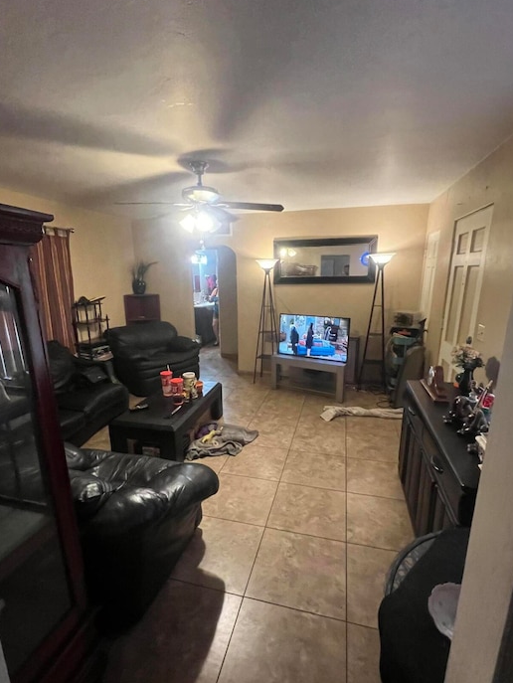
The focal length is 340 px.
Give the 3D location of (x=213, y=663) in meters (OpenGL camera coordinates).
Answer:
(-0.19, -1.41, -1.40)

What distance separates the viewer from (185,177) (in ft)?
10.4

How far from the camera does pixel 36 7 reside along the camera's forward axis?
1119 mm

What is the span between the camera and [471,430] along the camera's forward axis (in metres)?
1.70

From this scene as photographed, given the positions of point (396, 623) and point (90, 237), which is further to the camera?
point (90, 237)

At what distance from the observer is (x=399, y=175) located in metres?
3.16

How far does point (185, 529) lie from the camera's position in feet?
6.00

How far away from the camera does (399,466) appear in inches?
108

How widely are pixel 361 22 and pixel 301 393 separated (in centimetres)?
388

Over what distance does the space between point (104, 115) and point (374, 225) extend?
369 centimetres

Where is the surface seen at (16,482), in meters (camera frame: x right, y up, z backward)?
(-0.73, -0.43, -0.99)

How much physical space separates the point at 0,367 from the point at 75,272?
3.95m

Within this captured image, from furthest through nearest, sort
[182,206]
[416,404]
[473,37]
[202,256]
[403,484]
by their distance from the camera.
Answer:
[202,256]
[182,206]
[403,484]
[416,404]
[473,37]

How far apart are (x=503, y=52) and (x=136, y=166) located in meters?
2.34

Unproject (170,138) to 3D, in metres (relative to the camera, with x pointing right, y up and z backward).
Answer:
(-0.54, 1.26, -2.20)

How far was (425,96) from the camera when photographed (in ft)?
5.66

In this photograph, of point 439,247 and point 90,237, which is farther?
point 90,237

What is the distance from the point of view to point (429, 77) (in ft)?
5.10

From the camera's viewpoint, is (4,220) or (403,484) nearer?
(4,220)

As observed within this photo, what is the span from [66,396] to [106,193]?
2154mm

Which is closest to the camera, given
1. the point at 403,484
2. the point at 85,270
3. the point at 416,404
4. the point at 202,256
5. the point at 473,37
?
the point at 473,37

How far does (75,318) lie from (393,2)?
435 cm

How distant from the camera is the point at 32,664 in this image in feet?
3.25
